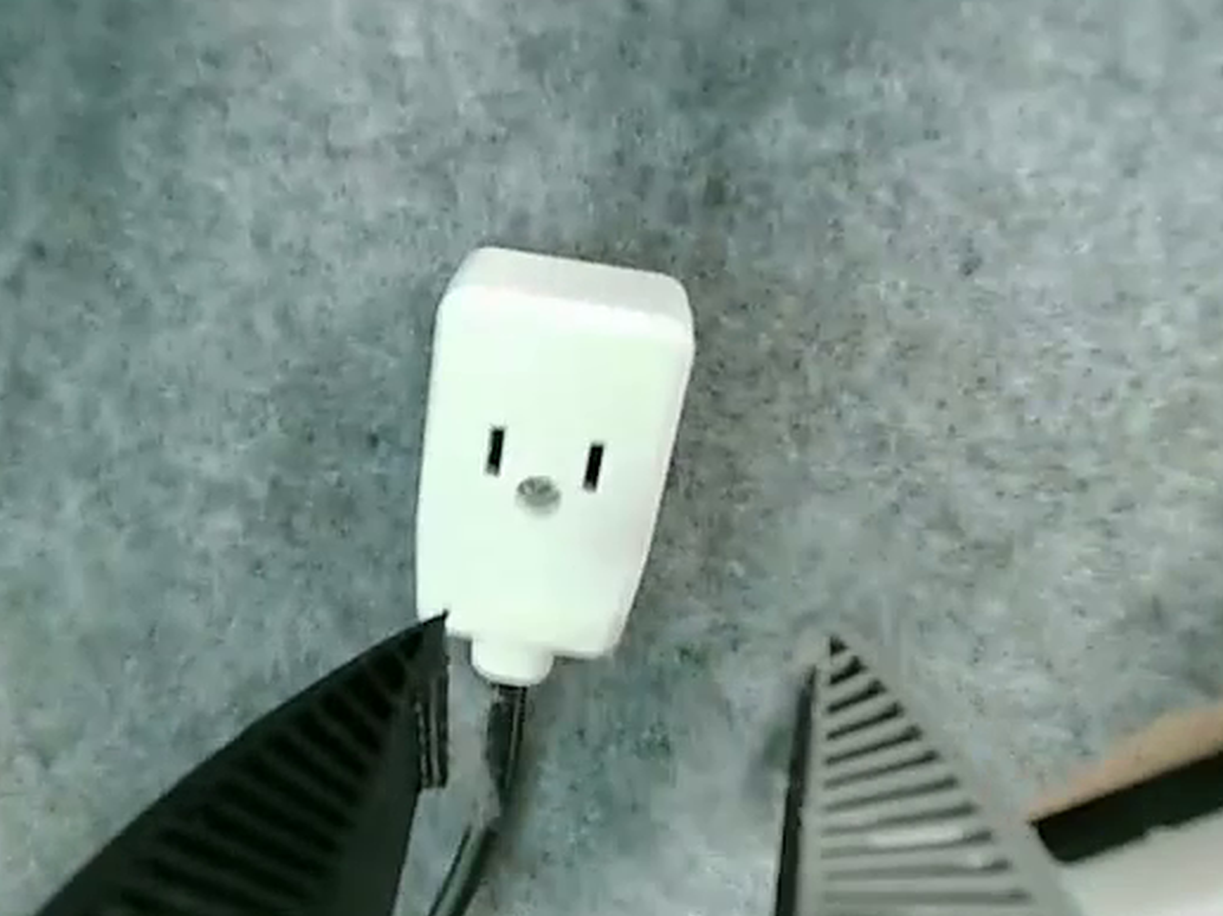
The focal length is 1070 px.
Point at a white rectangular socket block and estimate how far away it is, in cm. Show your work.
Position in the image: (559, 358)
Edges: (425, 452), (663, 491)
Size in the image = sqrt((663 - 425)**2 + (491 - 452)**2) = 241 px
Real size ~ 2.8 cm
Distance = focal length * real size / size in the image = 1070 * 2.8 / 241 = 12.4 cm
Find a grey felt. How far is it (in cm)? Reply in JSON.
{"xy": [112, 204], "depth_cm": 14.2}
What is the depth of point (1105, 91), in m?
0.126
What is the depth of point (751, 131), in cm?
13.1
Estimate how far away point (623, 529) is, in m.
0.124
